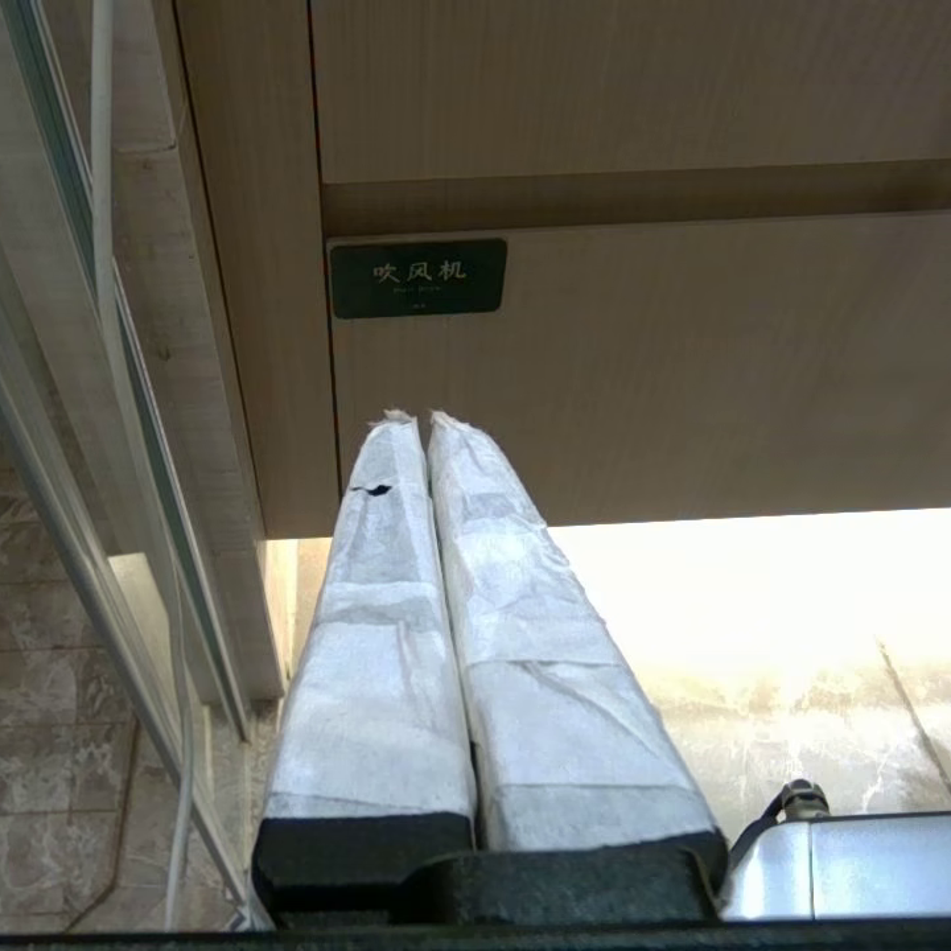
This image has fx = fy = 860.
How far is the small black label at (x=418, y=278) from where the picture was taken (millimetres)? about 488 mm
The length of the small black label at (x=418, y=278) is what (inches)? about 4.0 in
